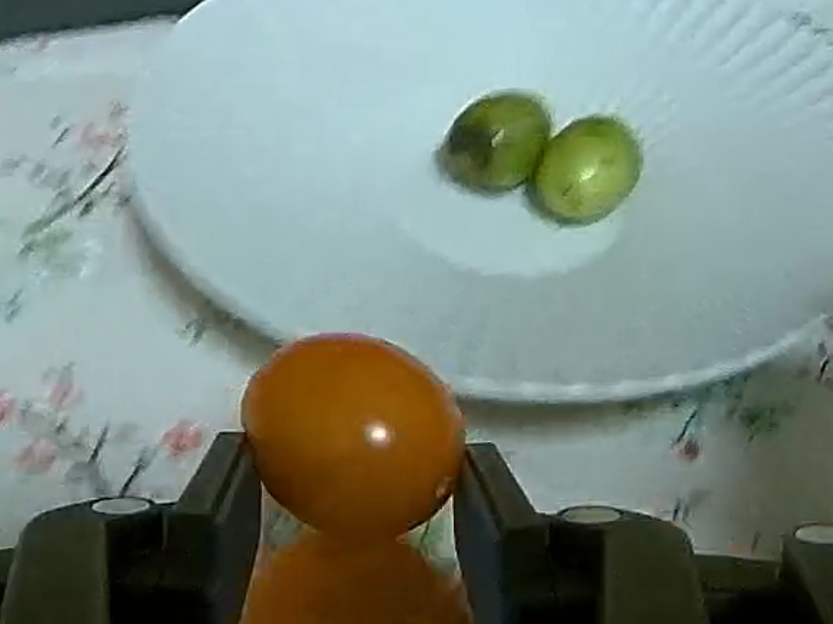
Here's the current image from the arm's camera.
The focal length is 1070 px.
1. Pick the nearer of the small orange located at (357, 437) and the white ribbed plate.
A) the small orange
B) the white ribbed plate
A
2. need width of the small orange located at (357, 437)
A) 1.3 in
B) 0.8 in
A
